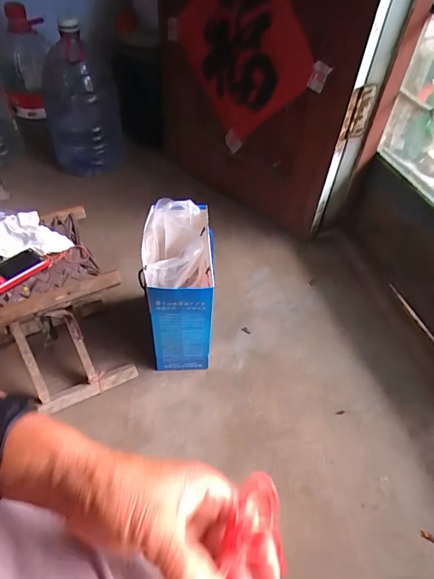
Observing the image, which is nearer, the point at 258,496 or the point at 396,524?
the point at 258,496

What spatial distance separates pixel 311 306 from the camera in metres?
1.027

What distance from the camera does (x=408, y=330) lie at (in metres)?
0.972

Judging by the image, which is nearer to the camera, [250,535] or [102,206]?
[250,535]

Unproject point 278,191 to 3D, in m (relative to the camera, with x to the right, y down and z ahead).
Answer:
(0.201, -0.321, 1.253)

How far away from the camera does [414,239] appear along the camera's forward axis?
0.920 m

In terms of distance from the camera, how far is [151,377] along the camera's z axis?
866 millimetres

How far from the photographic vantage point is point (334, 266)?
44.31 inches

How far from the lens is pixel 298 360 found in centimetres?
91.5

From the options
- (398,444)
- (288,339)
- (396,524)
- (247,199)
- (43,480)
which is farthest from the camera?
(247,199)

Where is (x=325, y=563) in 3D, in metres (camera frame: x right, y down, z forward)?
(0.181, 0.458, 0.642)

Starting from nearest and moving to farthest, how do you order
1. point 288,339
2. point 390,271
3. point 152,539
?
1. point 152,539
2. point 288,339
3. point 390,271

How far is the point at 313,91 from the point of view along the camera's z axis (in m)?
0.893

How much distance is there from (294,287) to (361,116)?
1.497 feet

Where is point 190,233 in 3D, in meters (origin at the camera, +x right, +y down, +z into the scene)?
(-0.054, -0.112, 0.777)

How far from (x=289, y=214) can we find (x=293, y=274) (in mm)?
242

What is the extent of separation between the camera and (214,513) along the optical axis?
25.8 cm

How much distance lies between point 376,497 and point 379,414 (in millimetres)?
171

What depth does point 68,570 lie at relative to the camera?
0.883ft

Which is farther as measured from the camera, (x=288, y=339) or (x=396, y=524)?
(x=288, y=339)

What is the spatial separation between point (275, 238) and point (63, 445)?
1.076m

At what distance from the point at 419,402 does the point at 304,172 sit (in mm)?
697

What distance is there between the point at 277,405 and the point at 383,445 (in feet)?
0.731
